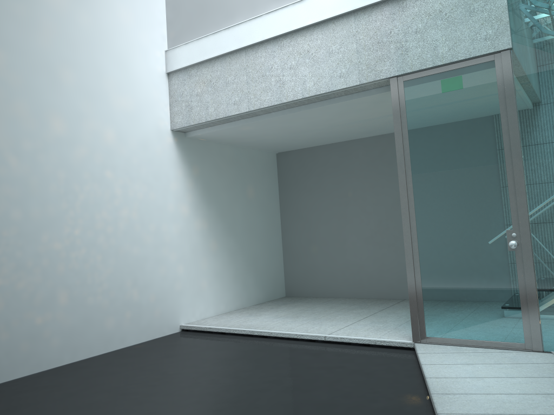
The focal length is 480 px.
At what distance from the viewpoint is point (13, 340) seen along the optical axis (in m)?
3.56

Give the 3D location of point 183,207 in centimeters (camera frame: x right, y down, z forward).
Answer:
(-101, 18, 515)

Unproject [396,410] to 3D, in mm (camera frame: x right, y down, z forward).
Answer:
(617, 1132, 2469)

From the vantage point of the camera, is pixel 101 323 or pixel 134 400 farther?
pixel 101 323

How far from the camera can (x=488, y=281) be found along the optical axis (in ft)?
11.0

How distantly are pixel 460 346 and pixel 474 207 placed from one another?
39.2 inches

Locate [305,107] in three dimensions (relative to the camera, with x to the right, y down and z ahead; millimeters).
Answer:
(267, -773, 4425)

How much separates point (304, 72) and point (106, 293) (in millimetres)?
2629

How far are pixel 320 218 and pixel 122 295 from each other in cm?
285

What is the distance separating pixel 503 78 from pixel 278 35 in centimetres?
197

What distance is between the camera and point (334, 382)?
9.76 ft

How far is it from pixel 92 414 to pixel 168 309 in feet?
7.00

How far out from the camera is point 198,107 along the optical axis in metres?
4.89

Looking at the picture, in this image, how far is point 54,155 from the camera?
13.0 ft

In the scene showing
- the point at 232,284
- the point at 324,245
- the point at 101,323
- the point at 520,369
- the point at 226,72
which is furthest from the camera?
the point at 324,245

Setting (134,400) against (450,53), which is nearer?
(134,400)

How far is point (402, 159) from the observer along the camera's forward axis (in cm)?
370

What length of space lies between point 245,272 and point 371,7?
343cm

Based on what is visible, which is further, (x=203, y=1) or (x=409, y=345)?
(x=203, y=1)

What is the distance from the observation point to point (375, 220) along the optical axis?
5.91 meters

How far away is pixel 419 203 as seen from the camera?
3.63 metres

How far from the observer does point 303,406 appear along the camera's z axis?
261cm

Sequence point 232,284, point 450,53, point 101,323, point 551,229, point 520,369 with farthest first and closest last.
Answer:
point 232,284 > point 101,323 > point 450,53 > point 551,229 > point 520,369
